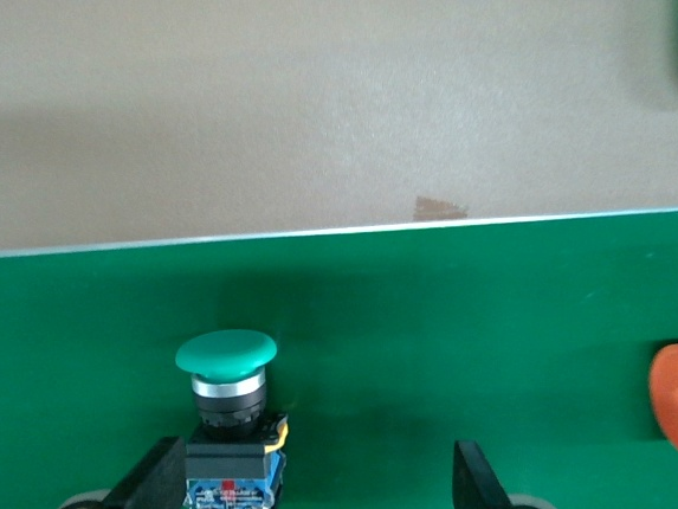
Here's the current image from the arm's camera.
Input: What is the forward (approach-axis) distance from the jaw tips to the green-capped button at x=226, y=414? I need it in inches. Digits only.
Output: 0.5
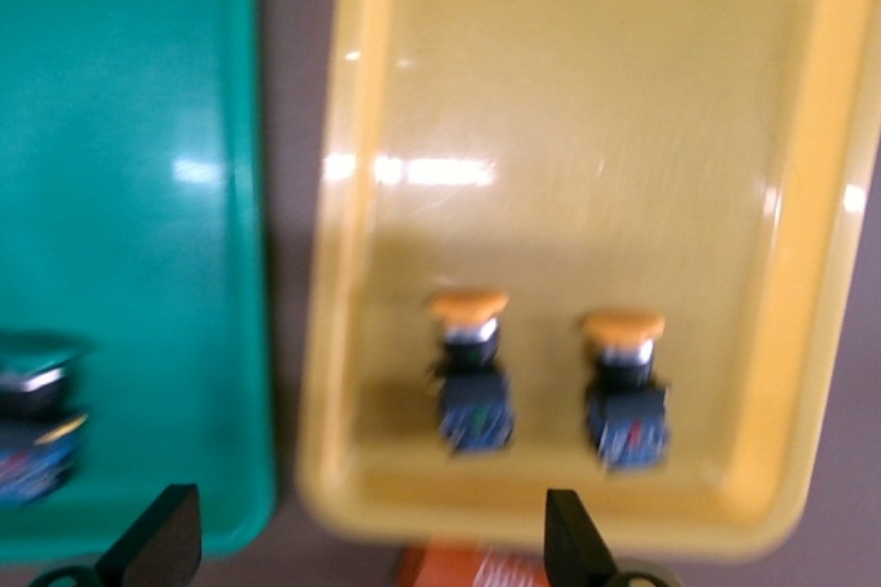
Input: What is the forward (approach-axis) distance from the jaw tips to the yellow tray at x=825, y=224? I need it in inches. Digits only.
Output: 5.7
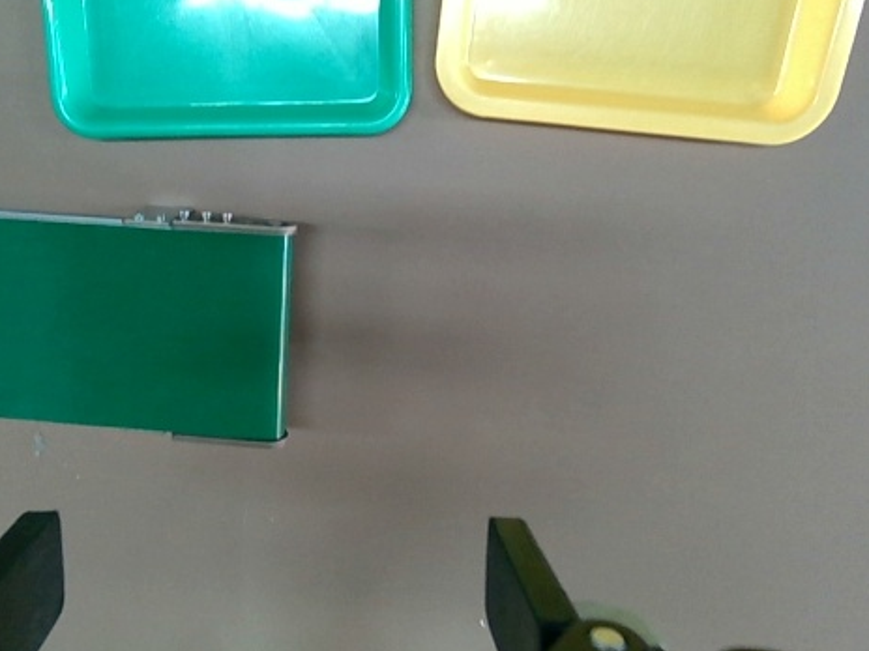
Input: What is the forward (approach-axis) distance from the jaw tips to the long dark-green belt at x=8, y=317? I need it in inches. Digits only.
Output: 13.5
